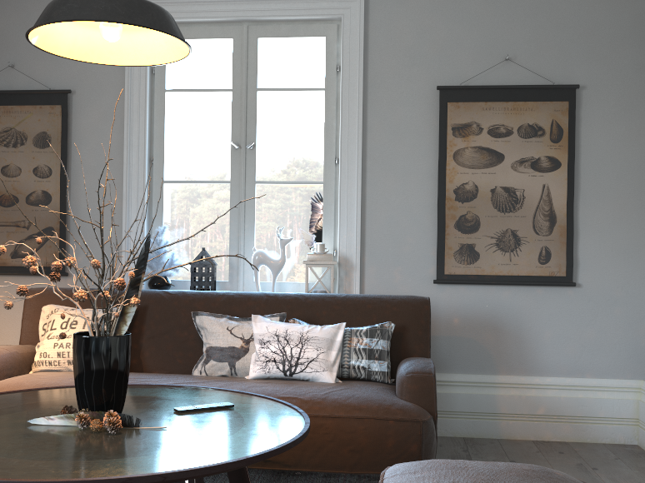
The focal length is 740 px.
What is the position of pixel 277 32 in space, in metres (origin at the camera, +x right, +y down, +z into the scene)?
(-0.27, -1.26, 4.45)

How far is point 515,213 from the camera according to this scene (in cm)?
421

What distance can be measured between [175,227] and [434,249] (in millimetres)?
1563

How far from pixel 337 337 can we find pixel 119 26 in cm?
176

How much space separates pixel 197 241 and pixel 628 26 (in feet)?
9.11

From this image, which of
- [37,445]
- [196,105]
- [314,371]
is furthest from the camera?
[196,105]

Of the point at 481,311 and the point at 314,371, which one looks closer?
the point at 314,371

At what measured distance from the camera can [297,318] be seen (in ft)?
12.2

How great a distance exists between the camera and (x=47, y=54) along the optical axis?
4.55m

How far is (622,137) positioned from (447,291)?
130cm

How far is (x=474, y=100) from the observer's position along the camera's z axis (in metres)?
4.24

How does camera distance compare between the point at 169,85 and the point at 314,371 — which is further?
the point at 169,85

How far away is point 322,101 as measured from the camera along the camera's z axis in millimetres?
4418

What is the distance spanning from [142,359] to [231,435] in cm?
175

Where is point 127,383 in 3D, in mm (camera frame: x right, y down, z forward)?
(-617, 449, 2317)

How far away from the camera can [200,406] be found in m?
2.48

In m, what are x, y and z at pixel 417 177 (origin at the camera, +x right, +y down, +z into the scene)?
(0.55, -0.37, 4.31)

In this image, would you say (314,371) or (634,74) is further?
(634,74)

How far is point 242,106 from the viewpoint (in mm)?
4452

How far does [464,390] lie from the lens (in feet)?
13.9

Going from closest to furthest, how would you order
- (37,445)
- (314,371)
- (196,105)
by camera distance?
(37,445) < (314,371) < (196,105)

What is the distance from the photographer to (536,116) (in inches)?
166

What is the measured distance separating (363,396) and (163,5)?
2737 mm
